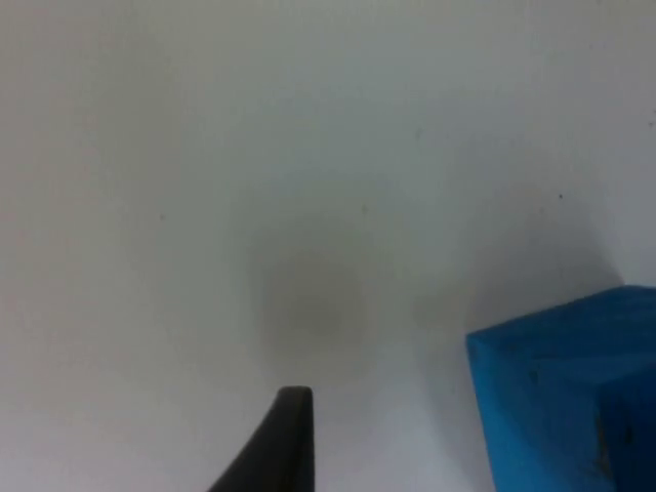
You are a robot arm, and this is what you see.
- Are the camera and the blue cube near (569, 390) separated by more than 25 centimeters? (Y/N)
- N.
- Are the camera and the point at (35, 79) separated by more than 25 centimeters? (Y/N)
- N.
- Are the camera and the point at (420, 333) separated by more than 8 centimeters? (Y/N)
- Y.
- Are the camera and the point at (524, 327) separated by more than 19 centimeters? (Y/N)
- N.
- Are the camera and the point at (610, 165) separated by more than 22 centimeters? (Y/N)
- N.
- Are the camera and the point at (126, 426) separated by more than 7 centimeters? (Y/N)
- Y.
